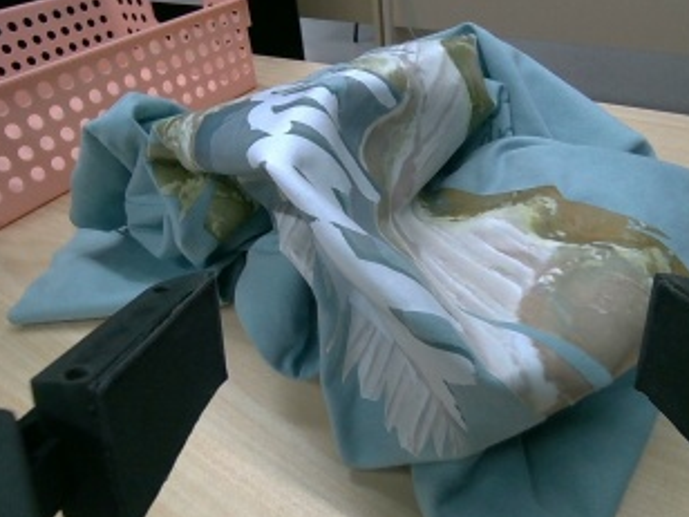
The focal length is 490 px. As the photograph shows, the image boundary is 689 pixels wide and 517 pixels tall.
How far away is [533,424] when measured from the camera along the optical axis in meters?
0.13

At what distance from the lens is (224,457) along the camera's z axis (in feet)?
0.64

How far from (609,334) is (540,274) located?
27 mm

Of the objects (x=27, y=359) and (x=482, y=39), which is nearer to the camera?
(x=482, y=39)

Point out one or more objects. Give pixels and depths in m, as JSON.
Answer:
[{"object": "printed bulge", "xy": [439, 269], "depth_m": 0.160}]

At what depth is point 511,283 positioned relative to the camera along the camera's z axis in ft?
0.47

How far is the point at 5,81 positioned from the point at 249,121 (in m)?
0.25

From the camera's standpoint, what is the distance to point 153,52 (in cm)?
39.1

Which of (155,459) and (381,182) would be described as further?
(381,182)

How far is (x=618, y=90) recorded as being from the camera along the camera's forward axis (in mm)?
1885

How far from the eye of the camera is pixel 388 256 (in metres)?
0.12

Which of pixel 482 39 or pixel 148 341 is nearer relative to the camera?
pixel 148 341

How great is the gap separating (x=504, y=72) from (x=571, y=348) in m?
0.13

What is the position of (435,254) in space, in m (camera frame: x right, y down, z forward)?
(0.032, -0.002, 0.168)

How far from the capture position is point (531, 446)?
169mm

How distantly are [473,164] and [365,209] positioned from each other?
0.07 meters

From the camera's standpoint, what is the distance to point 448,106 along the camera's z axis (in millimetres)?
180

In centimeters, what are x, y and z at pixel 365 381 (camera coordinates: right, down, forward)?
(0.8, 4.3, 17.1)
